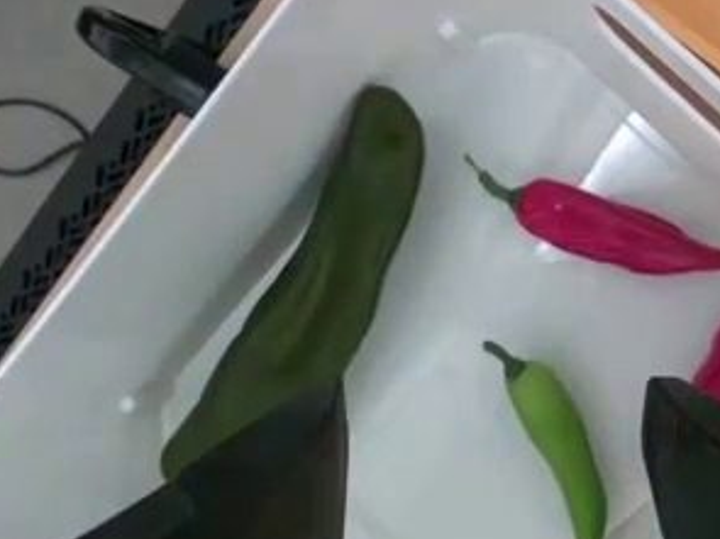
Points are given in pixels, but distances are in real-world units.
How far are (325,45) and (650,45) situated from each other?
0.218 feet

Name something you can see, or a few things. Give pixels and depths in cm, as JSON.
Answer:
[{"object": "green chilli", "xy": [560, 442], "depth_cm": 20.4}, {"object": "green cucumber", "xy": [318, 286], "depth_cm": 20.4}]

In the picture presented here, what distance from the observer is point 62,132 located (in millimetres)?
1306

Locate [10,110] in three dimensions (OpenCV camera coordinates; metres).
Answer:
(-0.566, -0.259, 1.339)

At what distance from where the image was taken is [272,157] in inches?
7.45

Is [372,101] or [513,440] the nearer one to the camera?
[372,101]

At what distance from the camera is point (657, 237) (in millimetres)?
193

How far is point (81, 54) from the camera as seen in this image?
1.278 meters

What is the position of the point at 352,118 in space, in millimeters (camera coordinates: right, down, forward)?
(-1, -37, 197)

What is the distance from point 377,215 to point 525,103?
0.053 metres

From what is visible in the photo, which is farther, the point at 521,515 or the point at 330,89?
the point at 521,515

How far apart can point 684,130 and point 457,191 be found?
0.204ft

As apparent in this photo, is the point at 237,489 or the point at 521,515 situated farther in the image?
the point at 521,515

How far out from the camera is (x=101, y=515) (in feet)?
0.737

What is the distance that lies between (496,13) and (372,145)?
0.151 feet

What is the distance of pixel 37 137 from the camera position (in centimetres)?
132.6

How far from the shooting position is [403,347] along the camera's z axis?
0.751 feet

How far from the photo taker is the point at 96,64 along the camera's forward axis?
127.0cm
